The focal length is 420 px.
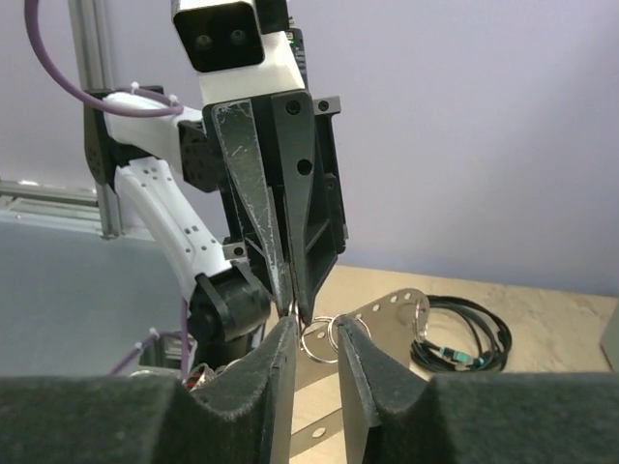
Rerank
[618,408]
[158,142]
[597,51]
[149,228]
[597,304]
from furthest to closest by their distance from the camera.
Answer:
[597,304] > [597,51] > [149,228] > [158,142] > [618,408]

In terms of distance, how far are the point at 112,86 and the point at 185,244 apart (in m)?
0.336

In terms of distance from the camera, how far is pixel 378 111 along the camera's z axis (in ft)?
2.203

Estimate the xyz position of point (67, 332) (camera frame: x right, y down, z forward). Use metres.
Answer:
(-0.327, 0.135, 0.571)

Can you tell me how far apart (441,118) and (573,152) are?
236 millimetres

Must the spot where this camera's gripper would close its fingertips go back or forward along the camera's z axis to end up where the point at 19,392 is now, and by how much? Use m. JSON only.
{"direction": "back", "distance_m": 0.114}

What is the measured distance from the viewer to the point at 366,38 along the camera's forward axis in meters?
0.617

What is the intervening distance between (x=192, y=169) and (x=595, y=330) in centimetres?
72.6

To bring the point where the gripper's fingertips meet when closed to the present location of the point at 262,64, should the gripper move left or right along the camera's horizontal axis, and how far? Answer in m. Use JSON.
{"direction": "left", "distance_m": 0.029}

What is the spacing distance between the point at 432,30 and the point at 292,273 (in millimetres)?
548

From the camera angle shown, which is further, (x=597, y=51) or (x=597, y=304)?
(x=597, y=304)

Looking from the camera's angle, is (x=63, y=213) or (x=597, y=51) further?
(x=63, y=213)

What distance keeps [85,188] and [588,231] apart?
99.3 centimetres

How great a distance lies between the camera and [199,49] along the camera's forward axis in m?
0.224

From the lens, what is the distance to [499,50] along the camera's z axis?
61.7cm

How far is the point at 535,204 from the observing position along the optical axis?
0.741 meters

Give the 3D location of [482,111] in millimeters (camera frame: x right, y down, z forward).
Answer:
(277, -193, 666)

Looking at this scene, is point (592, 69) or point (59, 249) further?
point (59, 249)

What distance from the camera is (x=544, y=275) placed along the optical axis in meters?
0.812

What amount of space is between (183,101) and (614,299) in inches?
34.52

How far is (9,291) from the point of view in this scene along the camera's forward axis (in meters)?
0.624

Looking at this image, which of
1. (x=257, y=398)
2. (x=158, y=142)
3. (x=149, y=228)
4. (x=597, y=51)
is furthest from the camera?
(x=597, y=51)

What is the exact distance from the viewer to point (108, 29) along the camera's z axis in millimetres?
631

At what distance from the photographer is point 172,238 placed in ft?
1.622

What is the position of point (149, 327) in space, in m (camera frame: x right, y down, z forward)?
(-0.225, 0.134, 0.595)

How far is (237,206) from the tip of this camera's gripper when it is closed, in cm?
11.2

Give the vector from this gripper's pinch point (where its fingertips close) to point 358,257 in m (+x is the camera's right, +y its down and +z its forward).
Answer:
(0.091, 0.021, 0.656)
